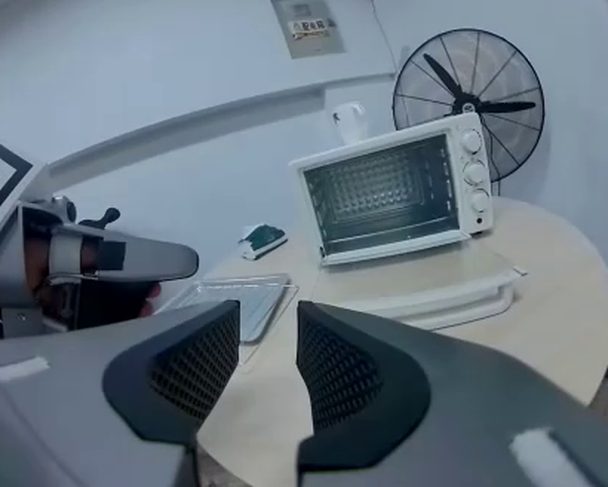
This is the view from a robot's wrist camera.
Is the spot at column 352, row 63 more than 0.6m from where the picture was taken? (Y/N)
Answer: Y.
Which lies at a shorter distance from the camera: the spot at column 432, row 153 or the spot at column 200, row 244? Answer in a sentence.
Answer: Looking at the spot at column 432, row 153 and the spot at column 200, row 244, the camera sits closer to the spot at column 432, row 153.
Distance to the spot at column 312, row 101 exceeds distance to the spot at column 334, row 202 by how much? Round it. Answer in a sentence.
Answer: The depth offset of the spot at column 312, row 101 relative to the spot at column 334, row 202 is 0.8m.
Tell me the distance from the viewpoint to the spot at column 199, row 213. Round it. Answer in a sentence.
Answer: As far as I can tell, the spot at column 199, row 213 is 1.3m from the camera.
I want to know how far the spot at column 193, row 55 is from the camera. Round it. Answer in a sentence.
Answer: The spot at column 193, row 55 is at a depth of 0.9m.
